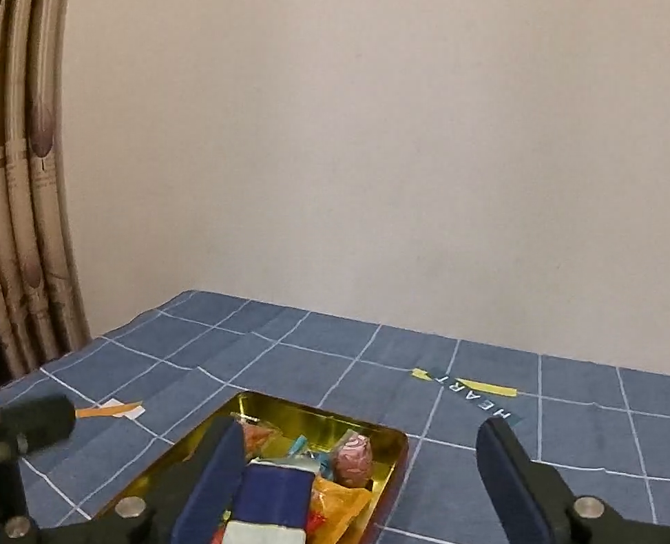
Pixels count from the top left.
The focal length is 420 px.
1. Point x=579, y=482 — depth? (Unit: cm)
Approx. 31.6 centimeters.
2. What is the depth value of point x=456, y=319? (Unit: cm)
Approx. 60.7 centimeters.
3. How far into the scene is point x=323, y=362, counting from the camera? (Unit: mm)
Approx. 554 millimeters.
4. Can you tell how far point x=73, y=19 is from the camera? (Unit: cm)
Approx. 81.3 centimeters.
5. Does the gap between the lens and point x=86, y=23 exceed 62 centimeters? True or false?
True.
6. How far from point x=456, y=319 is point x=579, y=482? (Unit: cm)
Approx. 32.1 centimeters.
